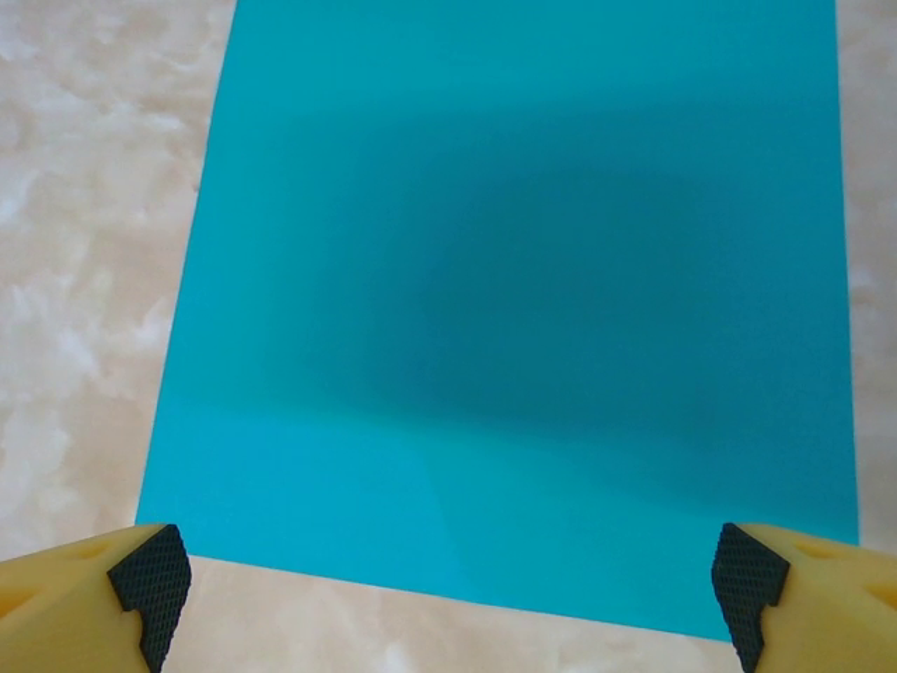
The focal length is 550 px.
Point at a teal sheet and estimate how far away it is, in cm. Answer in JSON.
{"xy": [509, 337], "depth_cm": 15.6}
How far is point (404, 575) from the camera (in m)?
0.149
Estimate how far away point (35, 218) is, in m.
0.206
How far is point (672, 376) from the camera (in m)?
0.144
